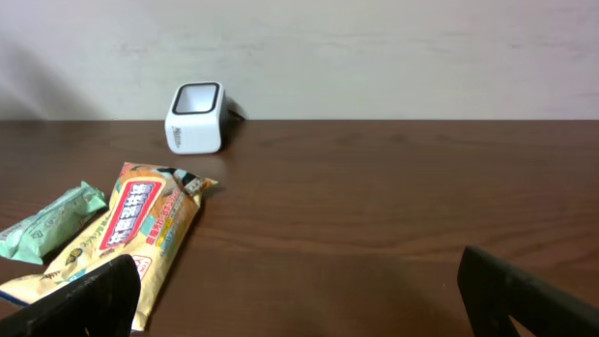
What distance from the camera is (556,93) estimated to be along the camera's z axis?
54.5 centimetres

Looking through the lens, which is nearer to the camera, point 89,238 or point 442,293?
point 442,293

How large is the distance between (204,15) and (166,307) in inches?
18.51

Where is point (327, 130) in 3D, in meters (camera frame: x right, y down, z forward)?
(0.049, -0.068, 0.567)

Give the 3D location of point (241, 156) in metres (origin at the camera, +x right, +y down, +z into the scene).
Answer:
(-0.094, -0.019, 0.501)

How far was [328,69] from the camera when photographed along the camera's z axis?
561 millimetres

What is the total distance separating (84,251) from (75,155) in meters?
0.317

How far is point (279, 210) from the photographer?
382mm

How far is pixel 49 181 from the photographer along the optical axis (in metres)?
0.468

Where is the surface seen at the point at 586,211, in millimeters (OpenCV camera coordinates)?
(321, 49, 355)

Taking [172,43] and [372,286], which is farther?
[172,43]

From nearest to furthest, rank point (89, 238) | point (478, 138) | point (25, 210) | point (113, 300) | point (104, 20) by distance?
point (113, 300) < point (89, 238) < point (25, 210) < point (478, 138) < point (104, 20)

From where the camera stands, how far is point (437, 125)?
568 mm

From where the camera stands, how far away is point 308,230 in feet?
1.153

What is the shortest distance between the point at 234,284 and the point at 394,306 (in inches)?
5.69

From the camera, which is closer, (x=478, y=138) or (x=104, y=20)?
(x=478, y=138)

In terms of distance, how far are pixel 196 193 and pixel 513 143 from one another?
481 millimetres

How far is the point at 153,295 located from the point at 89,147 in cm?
41.4

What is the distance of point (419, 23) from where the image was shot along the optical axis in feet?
1.667

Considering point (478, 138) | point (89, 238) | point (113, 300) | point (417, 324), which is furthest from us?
point (478, 138)

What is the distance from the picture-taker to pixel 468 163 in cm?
45.2

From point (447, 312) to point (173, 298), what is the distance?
0.238m

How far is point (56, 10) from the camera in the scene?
55.9 cm
